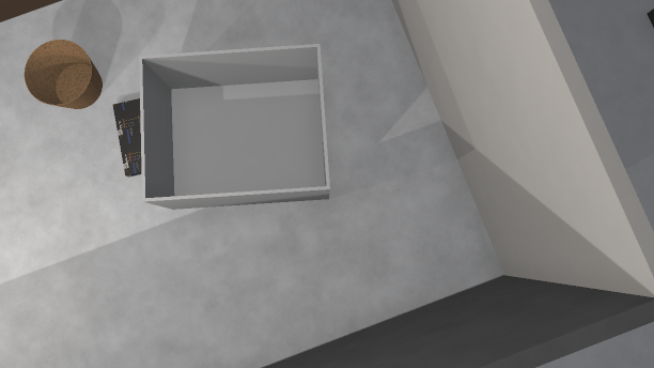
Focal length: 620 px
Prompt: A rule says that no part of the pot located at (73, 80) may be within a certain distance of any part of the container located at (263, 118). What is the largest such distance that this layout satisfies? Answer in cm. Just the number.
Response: 12.2

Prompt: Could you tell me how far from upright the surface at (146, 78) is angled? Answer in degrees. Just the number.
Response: 1

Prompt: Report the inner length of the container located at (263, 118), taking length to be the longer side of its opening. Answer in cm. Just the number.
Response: 30.1

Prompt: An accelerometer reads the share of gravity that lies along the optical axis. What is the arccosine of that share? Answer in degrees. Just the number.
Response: 6

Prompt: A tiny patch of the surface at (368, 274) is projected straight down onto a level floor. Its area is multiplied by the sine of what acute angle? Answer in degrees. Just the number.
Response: 90

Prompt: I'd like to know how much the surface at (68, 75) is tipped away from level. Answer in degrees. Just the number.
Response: 1

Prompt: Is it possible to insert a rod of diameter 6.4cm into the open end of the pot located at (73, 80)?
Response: yes

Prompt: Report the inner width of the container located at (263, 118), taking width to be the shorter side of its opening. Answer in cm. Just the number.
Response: 24.0

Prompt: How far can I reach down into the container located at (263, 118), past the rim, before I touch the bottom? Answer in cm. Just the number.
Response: 20.4

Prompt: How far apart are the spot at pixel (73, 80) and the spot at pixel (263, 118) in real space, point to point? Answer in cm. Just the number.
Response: 40.2

